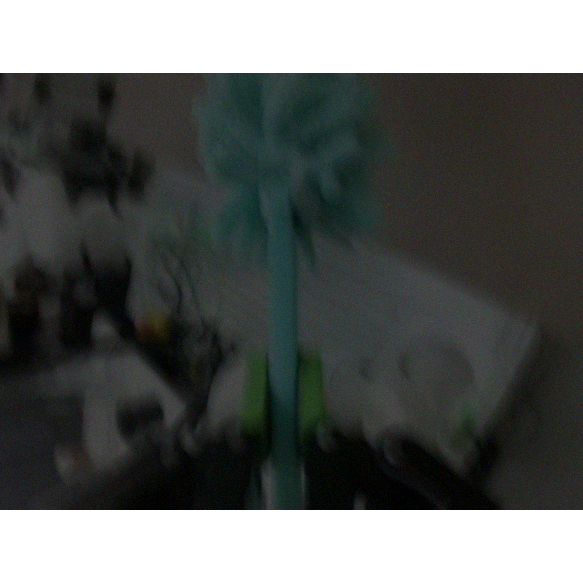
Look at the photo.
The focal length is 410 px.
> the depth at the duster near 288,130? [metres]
0.159
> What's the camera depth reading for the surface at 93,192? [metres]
2.290
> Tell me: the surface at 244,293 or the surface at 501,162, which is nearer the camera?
surface at 501,162
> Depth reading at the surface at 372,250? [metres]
0.705
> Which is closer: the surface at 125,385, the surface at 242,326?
surface at 242,326
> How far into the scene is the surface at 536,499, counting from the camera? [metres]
1.132
